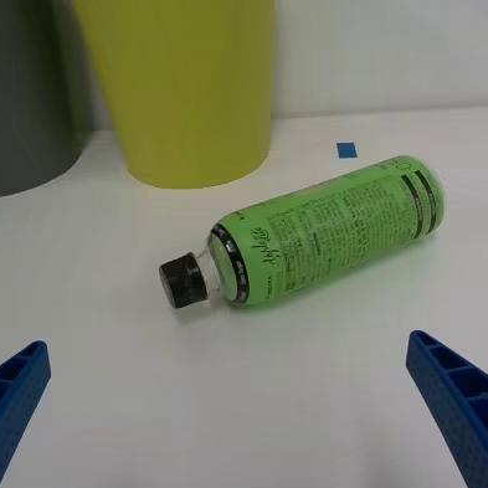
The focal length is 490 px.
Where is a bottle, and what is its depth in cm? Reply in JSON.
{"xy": [275, 248], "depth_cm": 30.2}
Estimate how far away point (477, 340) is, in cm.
28.9
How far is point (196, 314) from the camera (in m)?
0.33
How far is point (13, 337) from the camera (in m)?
0.33
